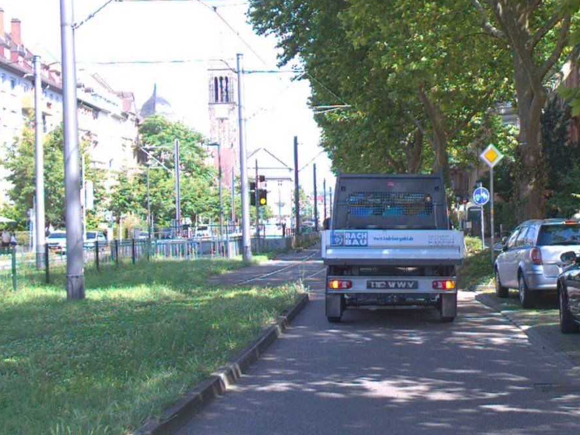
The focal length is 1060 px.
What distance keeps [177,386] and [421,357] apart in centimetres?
387

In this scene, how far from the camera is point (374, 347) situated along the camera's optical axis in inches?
533

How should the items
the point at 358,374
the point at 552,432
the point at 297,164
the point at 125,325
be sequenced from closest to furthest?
the point at 552,432
the point at 358,374
the point at 125,325
the point at 297,164

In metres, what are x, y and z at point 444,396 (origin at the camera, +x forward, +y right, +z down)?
(9.57, 1.40, 1.55)

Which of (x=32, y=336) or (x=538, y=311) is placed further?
(x=538, y=311)

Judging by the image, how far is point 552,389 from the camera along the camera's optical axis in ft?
32.9

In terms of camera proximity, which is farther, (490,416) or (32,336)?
(32,336)

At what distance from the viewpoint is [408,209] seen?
57.2 feet

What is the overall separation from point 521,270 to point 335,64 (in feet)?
87.9

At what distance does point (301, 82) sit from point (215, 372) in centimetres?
4101

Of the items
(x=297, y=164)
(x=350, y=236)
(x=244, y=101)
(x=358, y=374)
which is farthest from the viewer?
(x=297, y=164)

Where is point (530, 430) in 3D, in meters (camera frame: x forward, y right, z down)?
(7.85, 1.81, 1.53)

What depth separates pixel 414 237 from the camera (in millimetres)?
14982

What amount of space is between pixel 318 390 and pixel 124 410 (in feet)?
7.90

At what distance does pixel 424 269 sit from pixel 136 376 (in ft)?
20.5

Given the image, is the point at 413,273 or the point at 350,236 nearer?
the point at 350,236

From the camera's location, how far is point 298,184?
7134cm

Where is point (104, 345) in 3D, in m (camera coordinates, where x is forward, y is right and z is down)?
(13.61, -2.31, 1.52)

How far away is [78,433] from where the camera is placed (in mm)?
6809

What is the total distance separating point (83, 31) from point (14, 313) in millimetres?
5691

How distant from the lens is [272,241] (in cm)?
5685

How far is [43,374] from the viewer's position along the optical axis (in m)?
10.5

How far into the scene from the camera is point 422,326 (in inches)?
626
